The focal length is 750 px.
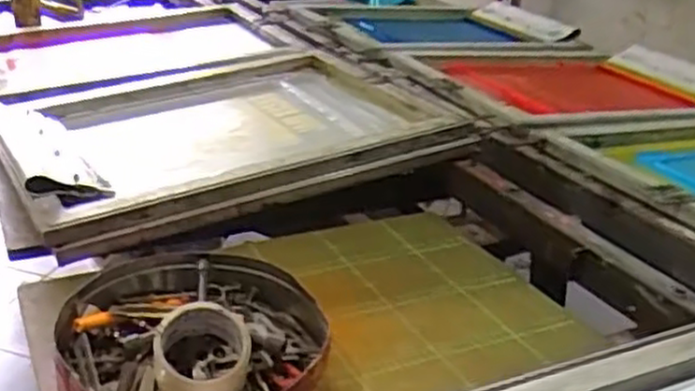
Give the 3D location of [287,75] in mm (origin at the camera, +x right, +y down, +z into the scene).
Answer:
(-114, -227, 1424)

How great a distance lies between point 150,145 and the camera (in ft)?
3.92

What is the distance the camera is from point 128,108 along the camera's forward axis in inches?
52.63

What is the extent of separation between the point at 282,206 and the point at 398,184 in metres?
0.20

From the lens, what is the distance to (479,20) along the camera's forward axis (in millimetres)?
2167

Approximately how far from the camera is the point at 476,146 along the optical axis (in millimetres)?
1181

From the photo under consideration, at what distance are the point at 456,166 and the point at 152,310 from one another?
0.56 m

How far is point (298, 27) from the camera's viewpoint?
1.86 m

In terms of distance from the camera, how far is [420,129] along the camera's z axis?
45.00 inches

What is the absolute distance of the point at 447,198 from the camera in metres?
1.19

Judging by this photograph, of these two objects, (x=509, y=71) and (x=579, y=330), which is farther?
(x=509, y=71)

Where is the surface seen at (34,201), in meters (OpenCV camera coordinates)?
(-0.405, 0.007, 0.939)

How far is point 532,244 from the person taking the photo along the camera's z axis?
1.11m

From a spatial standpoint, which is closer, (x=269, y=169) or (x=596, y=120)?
(x=269, y=169)

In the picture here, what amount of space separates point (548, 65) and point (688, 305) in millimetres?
948

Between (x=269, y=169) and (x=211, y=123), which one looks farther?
(x=211, y=123)

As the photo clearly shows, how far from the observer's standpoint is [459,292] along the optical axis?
2.965ft

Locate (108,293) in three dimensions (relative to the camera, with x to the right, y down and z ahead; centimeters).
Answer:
(-25.8, 10.6, 79.1)

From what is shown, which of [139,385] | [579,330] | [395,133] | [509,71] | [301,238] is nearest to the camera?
[139,385]

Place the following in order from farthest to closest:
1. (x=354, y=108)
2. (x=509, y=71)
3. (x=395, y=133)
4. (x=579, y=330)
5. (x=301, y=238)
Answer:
(x=509, y=71), (x=354, y=108), (x=395, y=133), (x=301, y=238), (x=579, y=330)

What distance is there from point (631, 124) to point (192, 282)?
35.69 inches

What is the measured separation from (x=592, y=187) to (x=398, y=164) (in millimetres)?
277

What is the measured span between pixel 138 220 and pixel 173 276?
0.17 m
